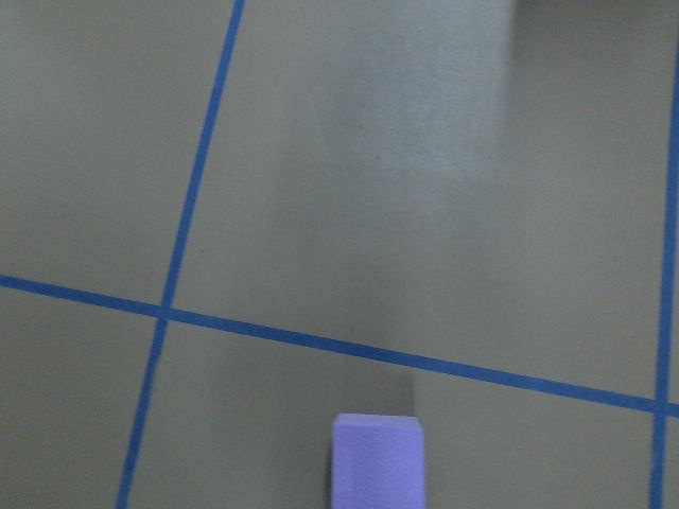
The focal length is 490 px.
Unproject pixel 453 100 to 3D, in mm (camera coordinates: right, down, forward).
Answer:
(102, -137, 439)

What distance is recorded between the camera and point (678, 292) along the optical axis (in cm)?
39.8

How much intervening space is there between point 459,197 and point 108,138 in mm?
323

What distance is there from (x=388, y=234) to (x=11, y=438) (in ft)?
1.18

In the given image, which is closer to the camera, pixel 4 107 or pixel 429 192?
pixel 429 192

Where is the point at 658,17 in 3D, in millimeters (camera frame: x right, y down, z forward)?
(290, -214, 443)

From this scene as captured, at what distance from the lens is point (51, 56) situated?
1.537ft

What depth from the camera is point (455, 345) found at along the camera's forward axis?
15.79 inches

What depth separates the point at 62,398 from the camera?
41.0 cm

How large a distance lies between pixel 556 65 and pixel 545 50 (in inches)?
0.67

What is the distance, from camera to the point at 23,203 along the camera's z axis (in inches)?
17.41

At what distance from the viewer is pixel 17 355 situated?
419mm

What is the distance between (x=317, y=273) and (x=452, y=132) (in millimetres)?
173

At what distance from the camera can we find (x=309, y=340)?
0.41m

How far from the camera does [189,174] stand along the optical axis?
1.446ft

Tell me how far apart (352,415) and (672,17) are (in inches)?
17.79

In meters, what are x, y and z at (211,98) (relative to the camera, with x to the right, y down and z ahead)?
(-0.118, -0.143, 0.453)

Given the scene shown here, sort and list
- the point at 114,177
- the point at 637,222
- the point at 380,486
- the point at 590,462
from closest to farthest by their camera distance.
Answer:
the point at 380,486
the point at 590,462
the point at 637,222
the point at 114,177

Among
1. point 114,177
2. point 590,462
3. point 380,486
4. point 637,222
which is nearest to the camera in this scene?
point 380,486

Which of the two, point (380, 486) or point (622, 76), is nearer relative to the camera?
point (380, 486)

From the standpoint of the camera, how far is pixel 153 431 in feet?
1.32

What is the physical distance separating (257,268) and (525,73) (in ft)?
0.97

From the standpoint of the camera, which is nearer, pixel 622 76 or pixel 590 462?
pixel 590 462
